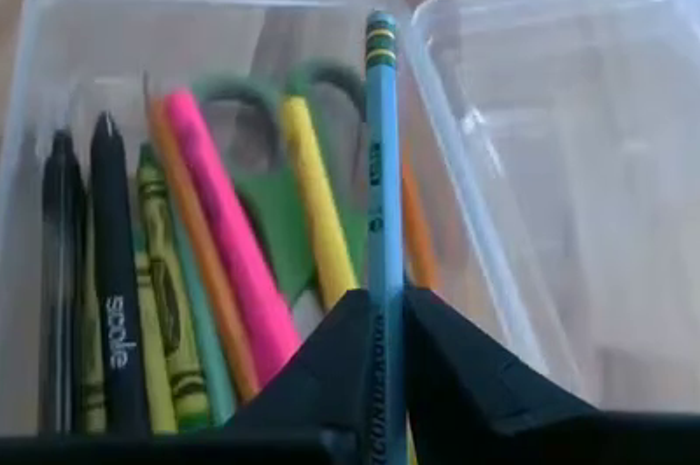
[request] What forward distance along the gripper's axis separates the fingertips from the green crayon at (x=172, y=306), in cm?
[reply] Measured along the approach axis, the fingertips are short of the green crayon at (x=172, y=306) by 4.7 centimeters.
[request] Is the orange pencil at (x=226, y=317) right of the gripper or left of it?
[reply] For alignment with the orange pencil at (x=226, y=317), the direction of travel is left.
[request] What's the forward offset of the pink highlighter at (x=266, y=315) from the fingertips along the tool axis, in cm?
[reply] In the pointing direction, the distance still to close between the jaws and the pink highlighter at (x=266, y=315) is 4.4 centimeters.
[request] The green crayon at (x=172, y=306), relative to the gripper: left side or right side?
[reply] With the gripper as reference, the green crayon at (x=172, y=306) sits to the left.
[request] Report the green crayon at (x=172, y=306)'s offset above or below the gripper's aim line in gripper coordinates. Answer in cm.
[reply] For the arm to point straight at the green crayon at (x=172, y=306), its up/down shift in the tool frame is 2.5 centimeters down.
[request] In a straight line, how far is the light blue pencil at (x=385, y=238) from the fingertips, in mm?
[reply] The light blue pencil at (x=385, y=238) is located 16 millimeters from the end effector's fingertips.
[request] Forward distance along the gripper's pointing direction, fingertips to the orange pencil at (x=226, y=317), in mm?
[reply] Measured along the approach axis, the fingertips are short of the orange pencil at (x=226, y=317) by 44 millimeters.
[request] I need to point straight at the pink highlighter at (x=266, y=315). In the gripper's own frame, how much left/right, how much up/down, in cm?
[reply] The sideways and vertical offset from the gripper's axis to the pink highlighter at (x=266, y=315) is 2.8 centimeters left and 2.6 centimeters down.
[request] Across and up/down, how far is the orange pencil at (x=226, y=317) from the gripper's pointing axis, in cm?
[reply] The alignment correction needed for the orange pencil at (x=226, y=317) in the gripper's frame is 3.9 centimeters left and 2.6 centimeters down.
